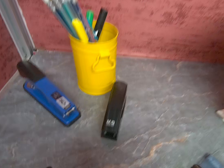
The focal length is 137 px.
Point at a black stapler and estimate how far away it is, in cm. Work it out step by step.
Position in the image: (114, 109)
Edge pixels: (108, 138), (122, 81)
Span in pixels = √((122 − 108)² + (138 − 81)²) = 59 px
Actual span ≈ 10.4 cm
Depth = focal length × actual span ÷ span in pixels = 137 × 10.4 ÷ 59 = 24.1 cm
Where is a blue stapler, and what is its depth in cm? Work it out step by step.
Position in the image: (52, 101)
Edge pixels: (17, 64), (74, 122)
Span in pixels = √((74 − 17)² + (122 − 64)²) = 81 px
Actual span ≈ 15.1 cm
Depth = focal length × actual span ÷ span in pixels = 137 × 15.1 ÷ 81 = 25.5 cm
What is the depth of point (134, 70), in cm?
38.0
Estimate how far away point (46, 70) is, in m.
0.351
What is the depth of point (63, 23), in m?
0.217
